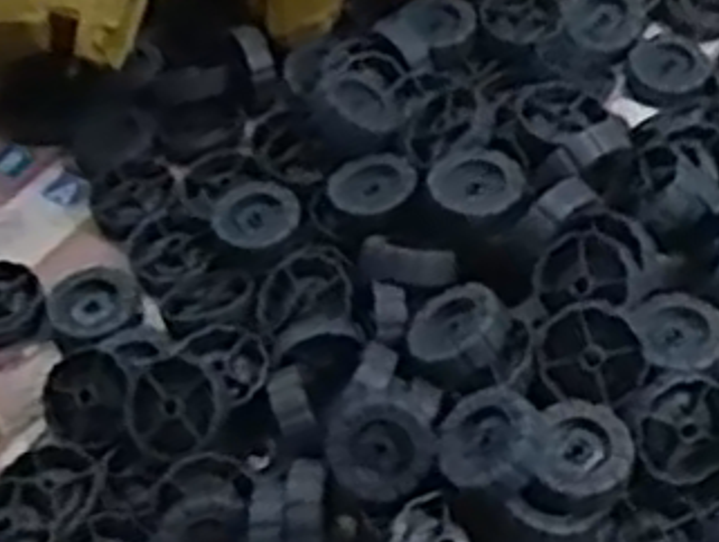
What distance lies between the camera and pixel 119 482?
54.2 cm

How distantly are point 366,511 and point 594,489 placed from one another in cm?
8.3

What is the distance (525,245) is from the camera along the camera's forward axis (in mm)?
536

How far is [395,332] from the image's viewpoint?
551 millimetres

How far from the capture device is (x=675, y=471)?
19.77 inches

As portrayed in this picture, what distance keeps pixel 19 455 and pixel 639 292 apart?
24.9cm

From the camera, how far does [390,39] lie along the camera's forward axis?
0.67m

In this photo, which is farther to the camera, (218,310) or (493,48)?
(493,48)

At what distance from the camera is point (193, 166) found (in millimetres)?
663

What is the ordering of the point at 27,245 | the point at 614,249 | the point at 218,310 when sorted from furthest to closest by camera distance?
1. the point at 27,245
2. the point at 218,310
3. the point at 614,249

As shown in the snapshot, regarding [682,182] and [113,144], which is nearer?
[682,182]

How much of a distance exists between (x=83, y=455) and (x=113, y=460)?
0.042 ft

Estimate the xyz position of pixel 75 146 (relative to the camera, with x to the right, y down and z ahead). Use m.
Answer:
(-0.135, -0.059, 0.676)

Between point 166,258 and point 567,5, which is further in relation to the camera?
point 567,5

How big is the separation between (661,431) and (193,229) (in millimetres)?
232

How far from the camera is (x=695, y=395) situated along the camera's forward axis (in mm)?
498

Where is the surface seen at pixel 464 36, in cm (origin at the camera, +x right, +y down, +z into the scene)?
(5.1, -11.3, 67.5)

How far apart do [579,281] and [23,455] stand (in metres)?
0.22

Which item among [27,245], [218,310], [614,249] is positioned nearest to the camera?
[614,249]

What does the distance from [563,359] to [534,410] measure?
2.9 cm

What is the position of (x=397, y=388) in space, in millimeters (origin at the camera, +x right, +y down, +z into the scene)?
(14, 44, 520)

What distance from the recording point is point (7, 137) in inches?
27.61

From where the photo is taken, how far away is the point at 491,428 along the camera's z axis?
1.631ft
